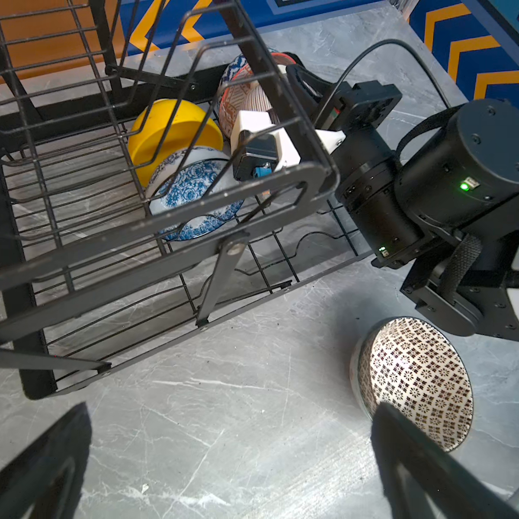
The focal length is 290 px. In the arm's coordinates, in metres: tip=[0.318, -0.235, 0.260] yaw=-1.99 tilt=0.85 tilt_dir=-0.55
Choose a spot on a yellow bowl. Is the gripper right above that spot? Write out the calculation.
Yellow bowl: pixel (175, 132)
Spot straight below the gripper: (200, 390)
Gap right in the image: about -0.036 m
Gap up in the image: about 0.229 m
Image right, in the arm's axes = (cos(yaw), sin(yaw)) = (cos(-1.99), sin(-1.99)) = (-0.407, -0.913)
Image up, in the arm's axes = (-sin(yaw), cos(yaw)) = (0.913, -0.407)
Move = gap right * image right + gap up * image up = -0.036 * (-0.407, -0.913) + 0.229 * (0.913, -0.407) = (0.224, -0.060) m
New position = tip + move = (0.318, -0.235) + (0.224, -0.060) = (0.542, -0.295) m
Length of the move = sqrt(0.224^2 + (-0.060)^2) = 0.232 m
Lined up (within 0.02 m)? 0.232 >= 0.02, so no
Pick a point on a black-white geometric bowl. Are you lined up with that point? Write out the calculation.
Black-white geometric bowl: pixel (417, 377)
Spot straight below the gripper: (200, 390)
Gap right in the image: about 0.245 m
Gap up in the image: about 0.010 m
Image right, in the arm's axes = (cos(yaw), sin(yaw)) = (cos(-1.99), sin(-1.99)) = (-0.407, -0.913)
Image up, in the arm's axes = (-sin(yaw), cos(yaw)) = (0.913, -0.407)
Move = gap right * image right + gap up * image up = 0.245 * (-0.407, -0.913) + 0.010 * (0.913, -0.407) = (-0.091, -0.228) m
New position = tip + move = (0.318, -0.235) + (-0.091, -0.228) = (0.227, -0.463) m
Length of the move = sqrt((-0.091)^2 + (-0.228)^2) = 0.245 m
Lined up (within 0.02 m)? 0.245 >= 0.02, so no
